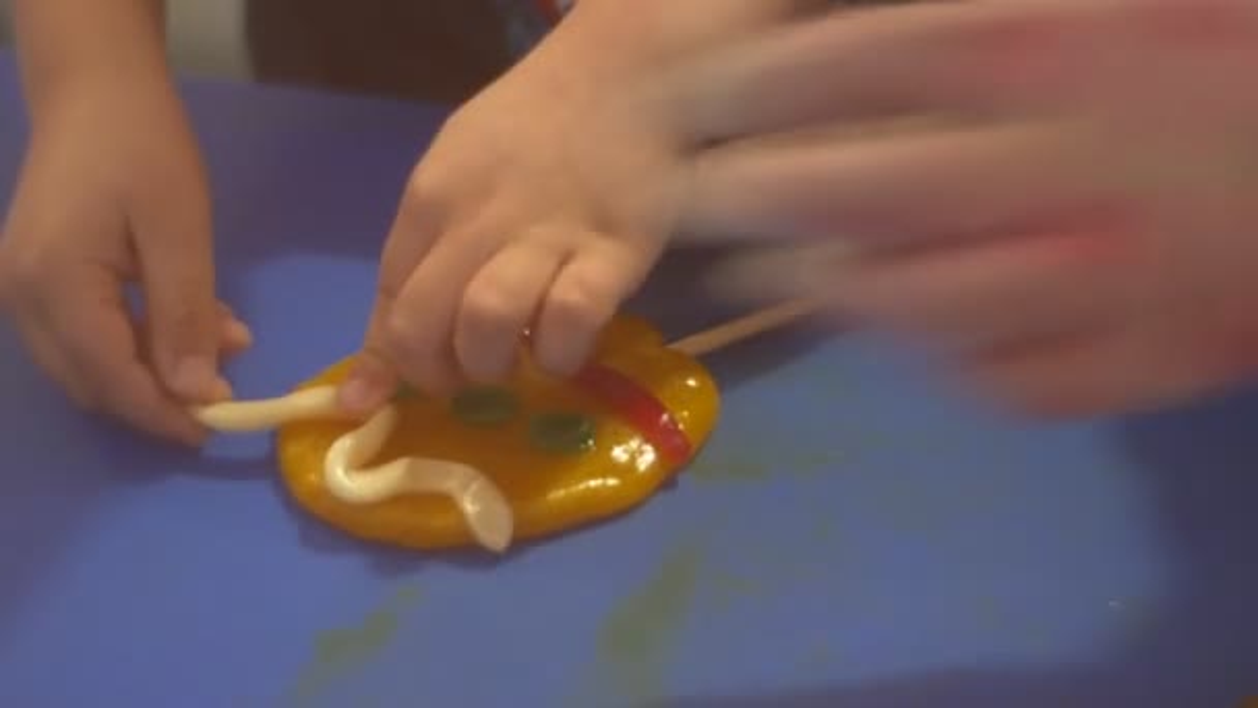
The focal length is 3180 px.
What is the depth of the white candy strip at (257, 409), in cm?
74.3
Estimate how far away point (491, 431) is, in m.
0.738
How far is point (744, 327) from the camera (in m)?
0.766
